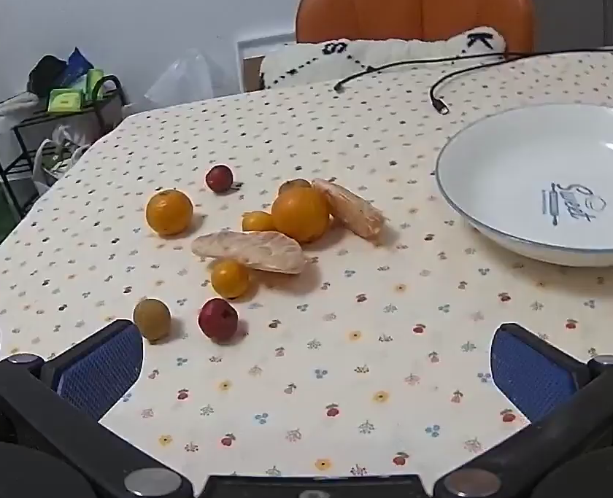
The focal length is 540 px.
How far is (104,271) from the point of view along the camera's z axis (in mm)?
431

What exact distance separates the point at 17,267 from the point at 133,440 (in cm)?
26.3

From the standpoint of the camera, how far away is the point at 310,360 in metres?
0.314

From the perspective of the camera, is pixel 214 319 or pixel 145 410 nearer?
pixel 145 410

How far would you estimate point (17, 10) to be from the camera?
188.3 cm

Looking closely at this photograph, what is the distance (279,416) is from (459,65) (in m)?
0.540

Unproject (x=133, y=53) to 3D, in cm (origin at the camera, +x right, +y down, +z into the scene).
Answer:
(-68.0, -75.2, 196.0)

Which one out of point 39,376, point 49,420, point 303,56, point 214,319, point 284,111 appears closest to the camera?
point 49,420

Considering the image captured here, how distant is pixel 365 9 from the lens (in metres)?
1.017

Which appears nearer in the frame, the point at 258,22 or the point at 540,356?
the point at 540,356

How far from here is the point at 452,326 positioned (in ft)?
1.019

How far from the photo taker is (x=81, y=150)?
5.841 ft

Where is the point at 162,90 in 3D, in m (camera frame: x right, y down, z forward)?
(-0.494, -0.535, 1.761)

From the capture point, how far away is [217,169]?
48.9 cm

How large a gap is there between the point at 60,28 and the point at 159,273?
196.1cm

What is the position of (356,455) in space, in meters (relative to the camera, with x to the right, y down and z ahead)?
(0.024, 0.102, 0.255)

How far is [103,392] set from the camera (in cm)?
11.2

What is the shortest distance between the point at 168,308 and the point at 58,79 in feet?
6.158

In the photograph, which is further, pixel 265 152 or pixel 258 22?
pixel 258 22

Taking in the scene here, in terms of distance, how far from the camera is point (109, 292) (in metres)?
0.405

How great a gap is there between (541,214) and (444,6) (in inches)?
29.10

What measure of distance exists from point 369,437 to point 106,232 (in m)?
0.327

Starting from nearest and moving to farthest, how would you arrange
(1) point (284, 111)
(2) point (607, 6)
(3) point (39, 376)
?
(3) point (39, 376) → (1) point (284, 111) → (2) point (607, 6)
